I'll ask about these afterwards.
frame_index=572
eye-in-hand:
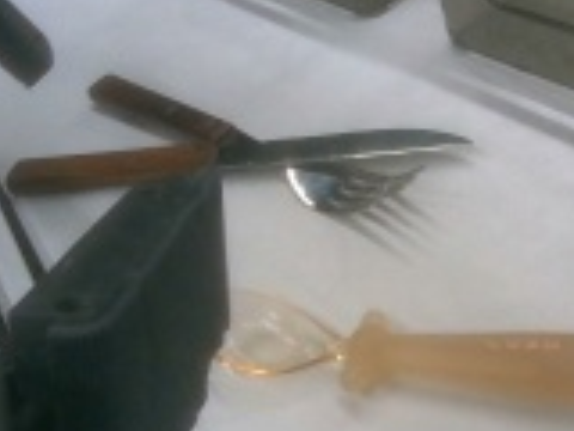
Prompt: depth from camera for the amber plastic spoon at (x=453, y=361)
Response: 21.7 cm.

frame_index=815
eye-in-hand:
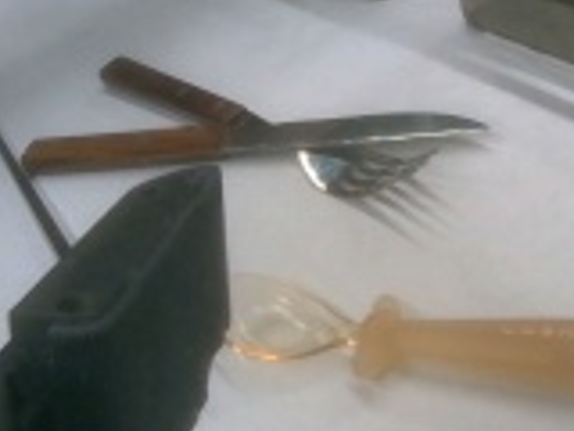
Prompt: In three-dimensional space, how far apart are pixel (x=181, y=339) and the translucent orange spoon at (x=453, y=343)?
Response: 14.1 cm.

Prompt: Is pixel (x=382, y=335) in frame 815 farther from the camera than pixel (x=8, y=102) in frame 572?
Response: No.

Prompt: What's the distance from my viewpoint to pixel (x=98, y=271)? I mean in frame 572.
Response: 7.8 cm.

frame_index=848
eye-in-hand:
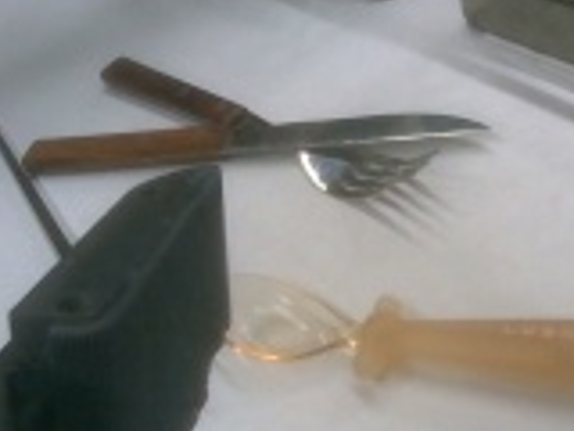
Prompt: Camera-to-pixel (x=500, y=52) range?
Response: 31.3 cm.

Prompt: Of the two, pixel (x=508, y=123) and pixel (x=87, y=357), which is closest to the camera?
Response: Pixel (x=87, y=357).

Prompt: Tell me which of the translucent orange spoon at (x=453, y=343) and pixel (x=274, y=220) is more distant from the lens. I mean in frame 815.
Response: Pixel (x=274, y=220).

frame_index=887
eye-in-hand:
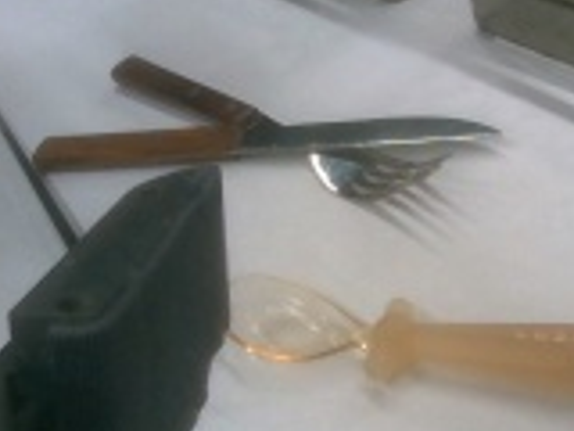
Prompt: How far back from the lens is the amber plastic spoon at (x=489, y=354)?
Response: 21.1 cm.

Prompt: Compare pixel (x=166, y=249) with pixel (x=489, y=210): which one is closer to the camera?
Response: Pixel (x=166, y=249).

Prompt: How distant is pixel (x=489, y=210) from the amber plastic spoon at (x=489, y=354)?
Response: 6.3 cm.

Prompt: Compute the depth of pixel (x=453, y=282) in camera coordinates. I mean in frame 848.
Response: 24.0 cm.

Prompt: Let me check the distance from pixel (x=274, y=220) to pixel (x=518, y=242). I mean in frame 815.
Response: 9.0 cm.

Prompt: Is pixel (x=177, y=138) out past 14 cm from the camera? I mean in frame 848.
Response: Yes.

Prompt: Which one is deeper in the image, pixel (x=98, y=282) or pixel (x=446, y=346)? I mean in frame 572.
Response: Pixel (x=446, y=346).

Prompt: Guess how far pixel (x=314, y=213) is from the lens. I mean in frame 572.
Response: 29.2 cm.

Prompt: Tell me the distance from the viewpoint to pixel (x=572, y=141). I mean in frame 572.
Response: 27.3 cm.

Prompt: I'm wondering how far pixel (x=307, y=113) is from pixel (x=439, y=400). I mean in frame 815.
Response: 15.1 cm.

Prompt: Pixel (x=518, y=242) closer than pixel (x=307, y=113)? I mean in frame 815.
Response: Yes.

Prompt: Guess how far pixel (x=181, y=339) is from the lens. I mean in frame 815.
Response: 8.7 cm.

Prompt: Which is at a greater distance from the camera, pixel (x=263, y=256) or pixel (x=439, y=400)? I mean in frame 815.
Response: Pixel (x=263, y=256).

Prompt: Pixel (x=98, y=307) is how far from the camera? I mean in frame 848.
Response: 7.3 cm.

